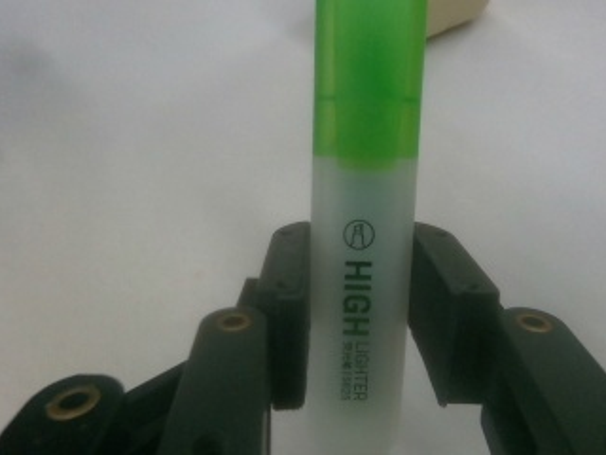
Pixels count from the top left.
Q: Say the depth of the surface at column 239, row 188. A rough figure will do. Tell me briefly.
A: Around 9in.
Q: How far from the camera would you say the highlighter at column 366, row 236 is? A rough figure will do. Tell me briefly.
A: The camera is 3in from the highlighter at column 366, row 236.
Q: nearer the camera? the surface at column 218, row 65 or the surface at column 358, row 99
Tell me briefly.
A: The surface at column 358, row 99, by the look of it.
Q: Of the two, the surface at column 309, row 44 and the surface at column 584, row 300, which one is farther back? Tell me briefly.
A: It's the surface at column 309, row 44.
